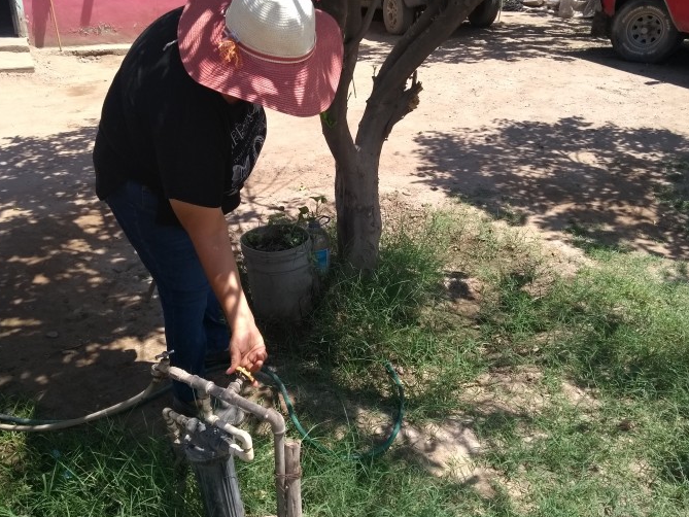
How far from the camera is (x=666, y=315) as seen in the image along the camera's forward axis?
3585mm

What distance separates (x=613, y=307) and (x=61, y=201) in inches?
152

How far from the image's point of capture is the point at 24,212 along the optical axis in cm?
491

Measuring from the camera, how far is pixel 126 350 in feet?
11.1

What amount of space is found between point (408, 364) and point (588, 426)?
834mm

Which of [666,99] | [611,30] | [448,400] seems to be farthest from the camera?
[611,30]

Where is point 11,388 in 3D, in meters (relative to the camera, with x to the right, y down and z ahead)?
(-1.49, 0.58, 3.09)

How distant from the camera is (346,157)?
139 inches

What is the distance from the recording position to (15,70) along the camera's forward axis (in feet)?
30.2

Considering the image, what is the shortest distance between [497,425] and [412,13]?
9.55m

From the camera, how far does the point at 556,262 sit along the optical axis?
166 inches

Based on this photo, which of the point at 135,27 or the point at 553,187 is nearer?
the point at 553,187

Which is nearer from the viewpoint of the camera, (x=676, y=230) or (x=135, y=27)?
(x=676, y=230)

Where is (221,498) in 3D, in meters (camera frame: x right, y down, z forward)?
(-0.38, 0.74, 2.14)

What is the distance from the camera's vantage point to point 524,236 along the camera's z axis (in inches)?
177

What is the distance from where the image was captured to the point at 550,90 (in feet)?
26.8

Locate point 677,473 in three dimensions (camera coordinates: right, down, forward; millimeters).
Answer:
(1276, 824, 2707)

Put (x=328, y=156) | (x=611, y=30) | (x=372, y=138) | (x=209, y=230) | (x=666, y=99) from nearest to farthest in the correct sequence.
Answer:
1. (x=209, y=230)
2. (x=372, y=138)
3. (x=328, y=156)
4. (x=666, y=99)
5. (x=611, y=30)

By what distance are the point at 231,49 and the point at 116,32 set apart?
9.65 meters

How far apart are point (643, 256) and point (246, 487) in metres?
2.96

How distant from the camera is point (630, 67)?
9.18 metres

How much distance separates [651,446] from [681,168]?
3621 mm

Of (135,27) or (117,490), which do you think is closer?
(117,490)
